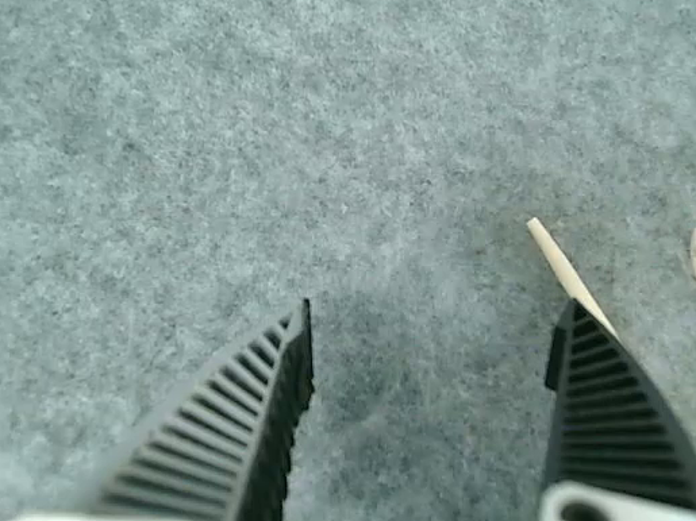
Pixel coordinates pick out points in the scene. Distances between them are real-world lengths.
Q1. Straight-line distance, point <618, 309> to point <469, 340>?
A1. 51 millimeters

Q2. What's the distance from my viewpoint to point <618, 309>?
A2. 189 millimeters

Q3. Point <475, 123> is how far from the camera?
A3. 193 millimeters

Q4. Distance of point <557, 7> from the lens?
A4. 208 millimeters

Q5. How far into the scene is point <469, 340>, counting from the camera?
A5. 178 millimeters

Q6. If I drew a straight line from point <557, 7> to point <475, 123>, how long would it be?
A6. 56 millimeters

